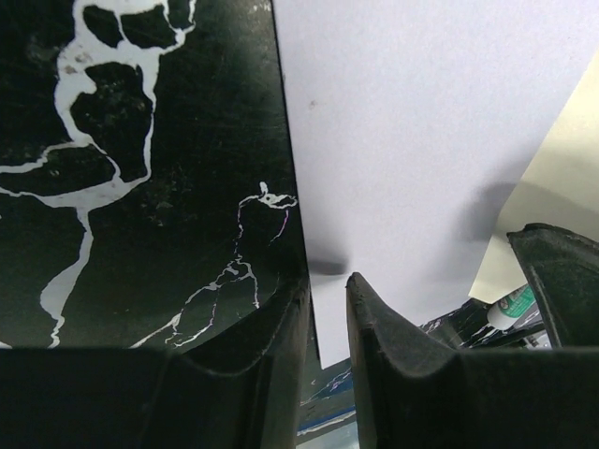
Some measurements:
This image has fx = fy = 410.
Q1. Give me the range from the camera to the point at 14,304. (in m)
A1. 0.102m

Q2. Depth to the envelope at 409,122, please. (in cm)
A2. 10.6cm

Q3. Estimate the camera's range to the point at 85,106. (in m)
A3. 0.073m

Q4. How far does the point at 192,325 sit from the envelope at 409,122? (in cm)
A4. 9.9cm

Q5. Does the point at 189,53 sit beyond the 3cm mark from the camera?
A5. yep

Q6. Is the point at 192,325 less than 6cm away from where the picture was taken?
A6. nope

